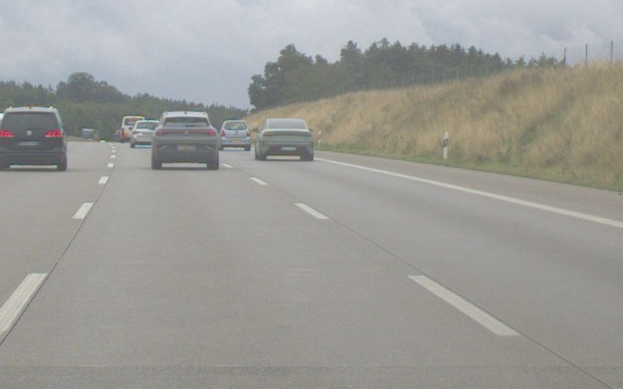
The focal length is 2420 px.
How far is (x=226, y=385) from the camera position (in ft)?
44.0

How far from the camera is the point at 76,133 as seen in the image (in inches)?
2412

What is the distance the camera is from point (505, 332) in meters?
16.7

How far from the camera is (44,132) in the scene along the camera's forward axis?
61.1m

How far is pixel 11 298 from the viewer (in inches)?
750

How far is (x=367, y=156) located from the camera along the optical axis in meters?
79.4

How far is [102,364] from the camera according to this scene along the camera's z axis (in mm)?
14445

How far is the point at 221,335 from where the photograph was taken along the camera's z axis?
53.9 ft
